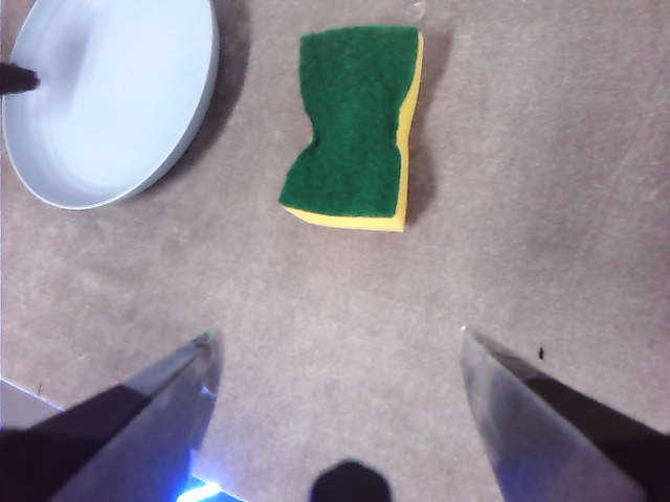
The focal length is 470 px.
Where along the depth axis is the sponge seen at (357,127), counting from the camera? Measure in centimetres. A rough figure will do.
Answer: Close to 24 centimetres.
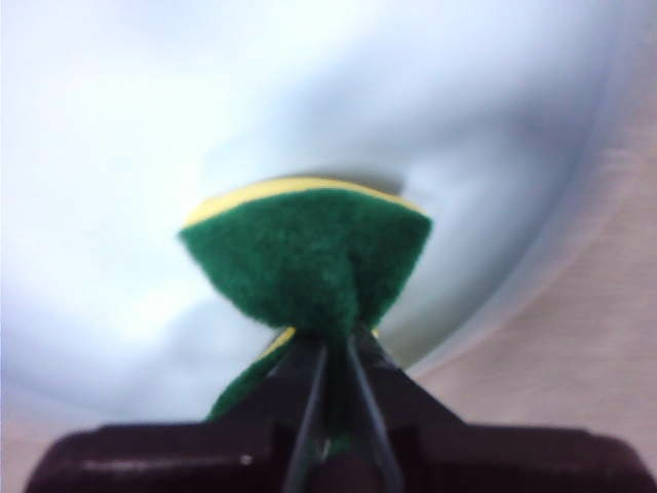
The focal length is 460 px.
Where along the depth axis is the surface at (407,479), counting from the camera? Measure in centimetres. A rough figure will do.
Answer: Close to 6 centimetres.
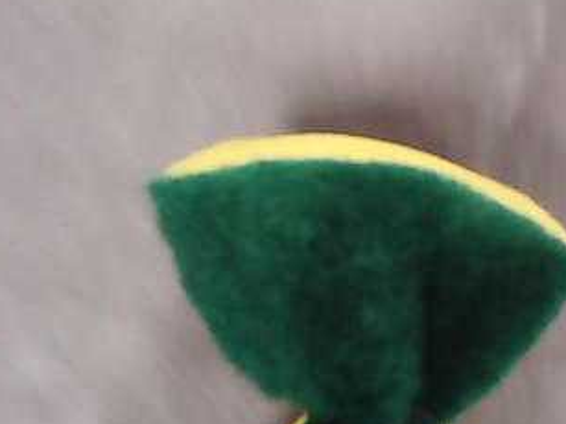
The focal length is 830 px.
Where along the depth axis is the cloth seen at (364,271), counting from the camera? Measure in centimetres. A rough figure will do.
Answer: Close to 13 centimetres.
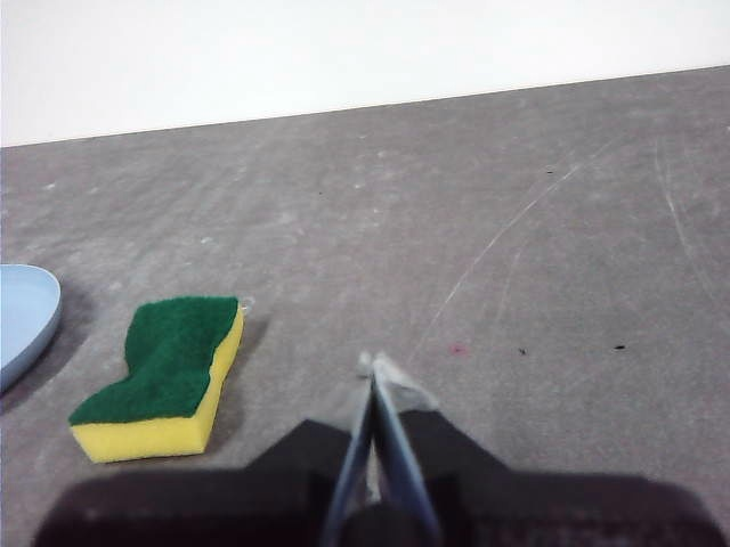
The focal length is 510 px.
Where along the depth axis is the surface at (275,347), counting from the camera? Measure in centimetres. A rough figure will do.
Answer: Close to 33 centimetres.
